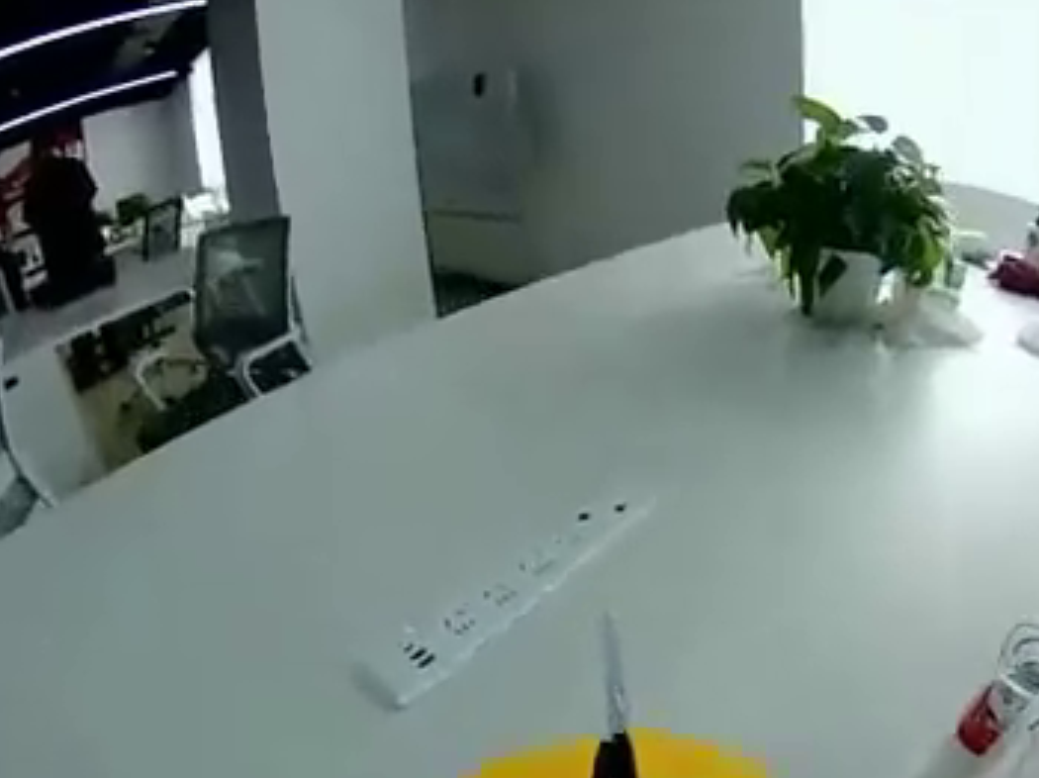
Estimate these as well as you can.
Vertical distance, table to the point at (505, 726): 0.0 cm
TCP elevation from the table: 23.9 cm
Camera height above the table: 34.7 cm
